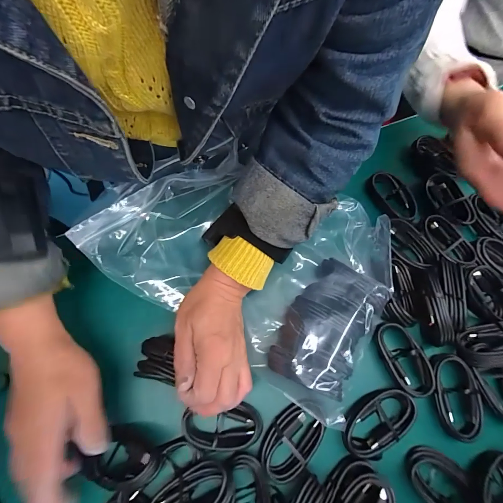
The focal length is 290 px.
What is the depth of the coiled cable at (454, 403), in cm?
28.2
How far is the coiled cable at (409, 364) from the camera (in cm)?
29.2
